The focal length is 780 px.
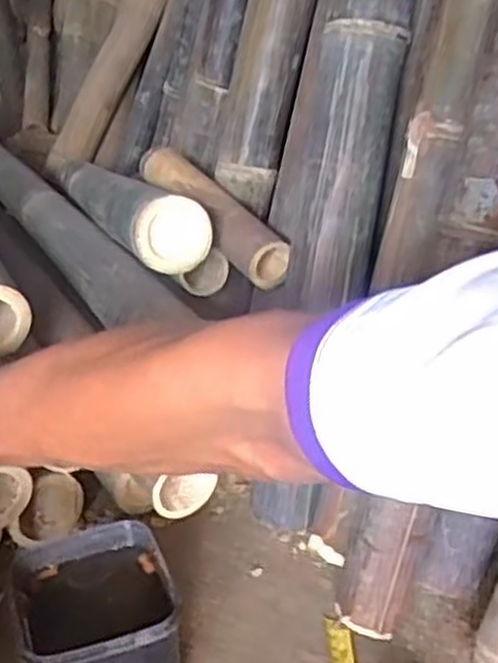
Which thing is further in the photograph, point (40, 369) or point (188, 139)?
point (188, 139)

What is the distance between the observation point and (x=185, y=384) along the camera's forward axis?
32.8 centimetres

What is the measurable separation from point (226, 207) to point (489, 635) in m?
0.444

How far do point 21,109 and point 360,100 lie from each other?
130.3cm

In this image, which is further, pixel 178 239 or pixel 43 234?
pixel 43 234

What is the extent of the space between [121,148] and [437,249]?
1044mm

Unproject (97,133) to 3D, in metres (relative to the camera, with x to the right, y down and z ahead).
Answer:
(-0.298, -0.389, 1.504)

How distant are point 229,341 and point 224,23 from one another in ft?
2.210

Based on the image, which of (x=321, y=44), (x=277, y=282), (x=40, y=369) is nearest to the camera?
(x=40, y=369)

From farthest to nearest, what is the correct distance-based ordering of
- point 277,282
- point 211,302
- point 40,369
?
point 211,302 → point 277,282 → point 40,369

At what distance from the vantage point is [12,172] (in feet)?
3.811

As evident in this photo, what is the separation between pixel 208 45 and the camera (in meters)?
0.908

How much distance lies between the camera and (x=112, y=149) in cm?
152.1

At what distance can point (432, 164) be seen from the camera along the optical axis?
61.6 centimetres

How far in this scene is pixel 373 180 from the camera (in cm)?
66.4

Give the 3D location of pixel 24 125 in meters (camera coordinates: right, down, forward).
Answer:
(-0.506, -0.464, 1.710)

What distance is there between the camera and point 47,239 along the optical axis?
0.925 meters

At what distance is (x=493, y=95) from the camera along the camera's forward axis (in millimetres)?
550

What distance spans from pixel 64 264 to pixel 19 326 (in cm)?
21.2

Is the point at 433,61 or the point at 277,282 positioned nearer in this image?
the point at 433,61

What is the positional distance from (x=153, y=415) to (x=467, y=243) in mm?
317

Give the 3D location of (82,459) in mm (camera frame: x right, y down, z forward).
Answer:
(-83, 64, 388)

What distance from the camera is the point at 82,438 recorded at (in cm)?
37.5
